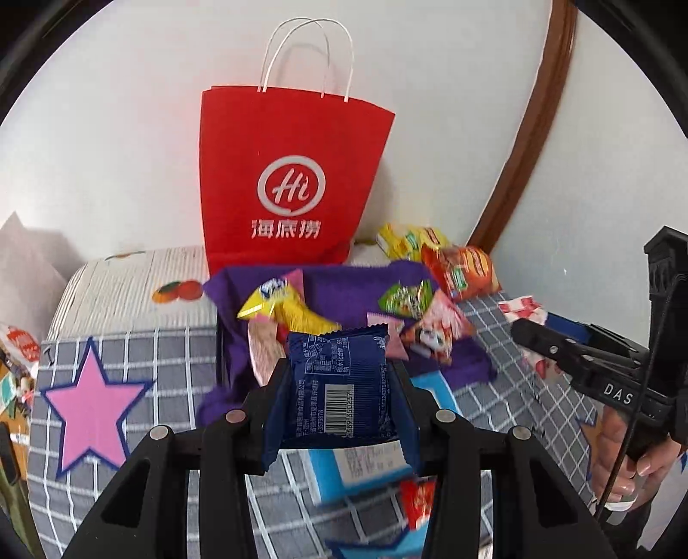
In camera coordinates, point [171, 124] has a depth of 26.1 cm.
In camera coordinates, point [356, 149] has a depth of 28.7 cm.
In camera coordinates, point [355, 271] has a depth of 40.4 cm.
In camera coordinates, point [451, 145] has a depth of 45.6 cm.
In camera coordinates, point [493, 212] has a depth of 61.9 cm.
